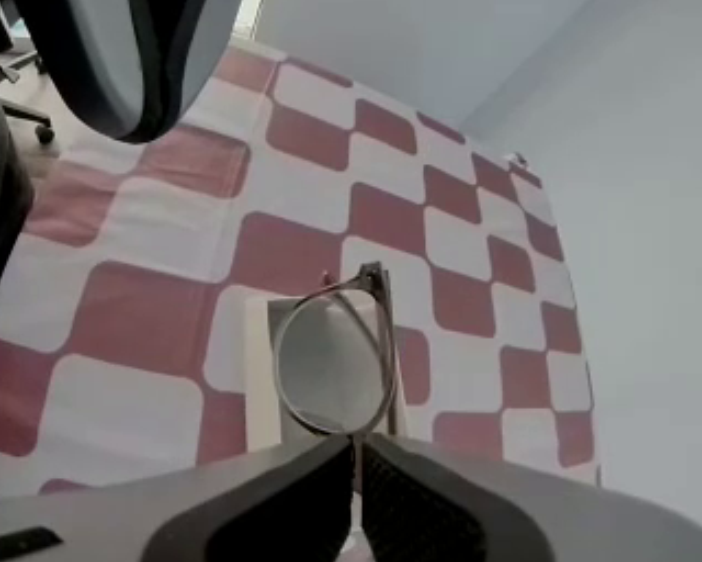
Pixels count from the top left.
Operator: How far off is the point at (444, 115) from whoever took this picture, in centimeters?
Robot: I'd estimate 148.5 cm.
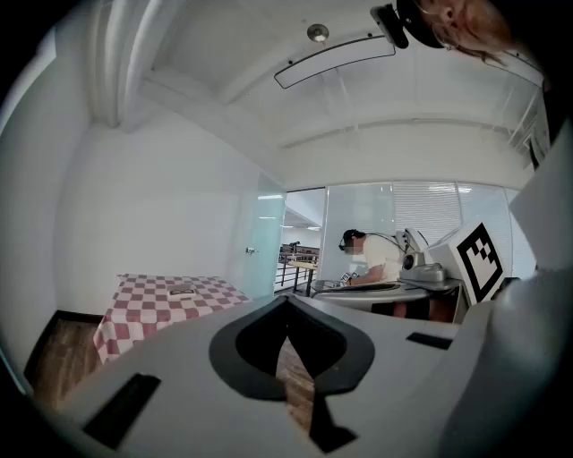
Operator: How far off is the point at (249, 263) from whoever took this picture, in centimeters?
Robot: I'd estimate 217.2 cm.
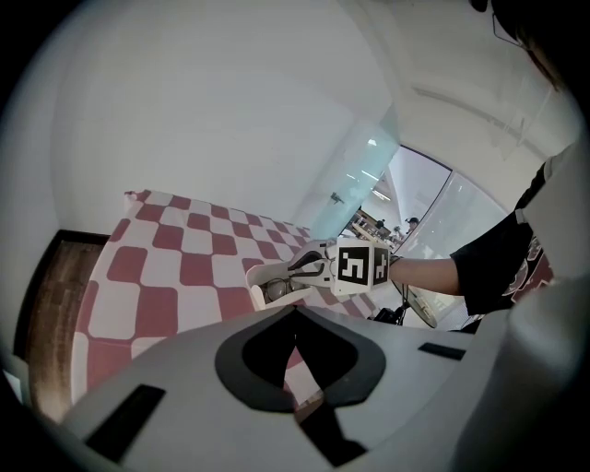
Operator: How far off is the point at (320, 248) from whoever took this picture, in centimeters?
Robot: I'd estimate 26.9 cm.
